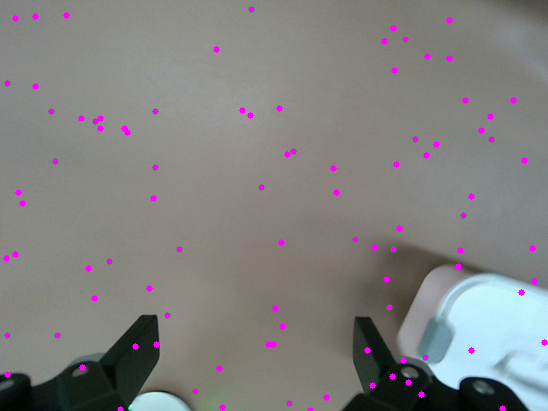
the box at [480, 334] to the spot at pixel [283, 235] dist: 348 millimeters
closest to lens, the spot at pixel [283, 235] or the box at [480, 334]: the box at [480, 334]
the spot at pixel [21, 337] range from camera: 704 millimeters
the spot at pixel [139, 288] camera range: 670 millimeters
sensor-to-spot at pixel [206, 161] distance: 623 millimeters
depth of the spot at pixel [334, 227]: 625 millimeters
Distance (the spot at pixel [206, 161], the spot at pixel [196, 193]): 63 millimeters
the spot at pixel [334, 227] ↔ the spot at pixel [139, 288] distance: 409 millimeters
